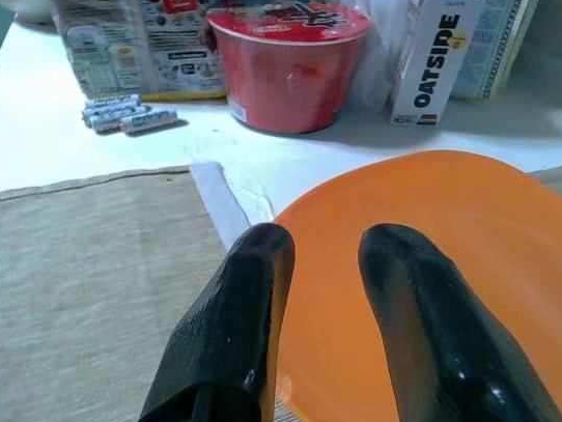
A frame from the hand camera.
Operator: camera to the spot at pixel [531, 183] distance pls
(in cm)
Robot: around 29.4 cm
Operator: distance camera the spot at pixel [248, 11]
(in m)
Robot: around 0.342 m
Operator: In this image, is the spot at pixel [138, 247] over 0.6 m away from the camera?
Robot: no
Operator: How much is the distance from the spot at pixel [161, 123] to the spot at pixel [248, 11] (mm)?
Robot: around 117 mm
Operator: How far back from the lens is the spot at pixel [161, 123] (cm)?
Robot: around 35.7 cm
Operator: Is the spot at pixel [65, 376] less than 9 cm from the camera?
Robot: no
